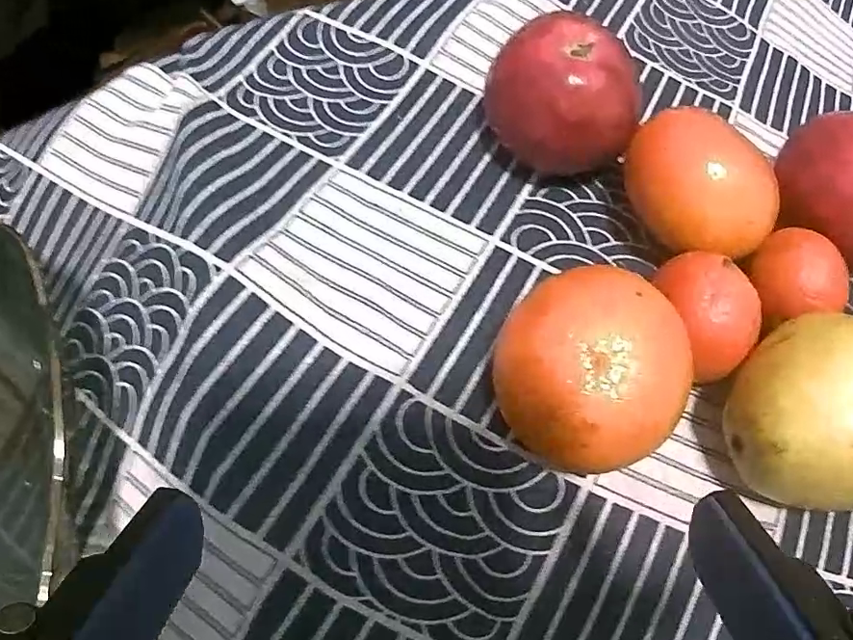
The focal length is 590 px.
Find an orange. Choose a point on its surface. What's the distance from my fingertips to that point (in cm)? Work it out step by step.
Where the fingertips would meet: at (441, 475), depth ≈ 13.1 cm
Orange: at (593, 360), depth ≈ 16.0 cm
Ahead = object depth - fingertip depth = 16.0 - 13.1 = 2.9 cm
Right of the fingertips ≈ 4.2 cm
Down from the fingertips ≈ -2.4 cm
Distance = √(ahead² + right² + down²) = √(2.9² + 4.2² + (-2.4)²) = 5.6 cm
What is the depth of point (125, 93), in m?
0.250
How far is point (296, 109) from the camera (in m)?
0.255
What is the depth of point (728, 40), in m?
0.292
